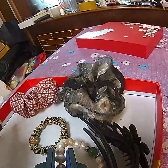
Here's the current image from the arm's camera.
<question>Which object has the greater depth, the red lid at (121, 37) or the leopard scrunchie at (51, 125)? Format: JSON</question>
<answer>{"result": "red lid"}</answer>
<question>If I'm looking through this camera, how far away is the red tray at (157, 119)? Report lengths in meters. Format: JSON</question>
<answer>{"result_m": 0.159}</answer>
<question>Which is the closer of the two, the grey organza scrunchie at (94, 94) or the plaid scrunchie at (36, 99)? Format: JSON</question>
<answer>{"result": "grey organza scrunchie"}</answer>
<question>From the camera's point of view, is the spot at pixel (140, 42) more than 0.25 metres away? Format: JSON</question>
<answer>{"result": true}</answer>
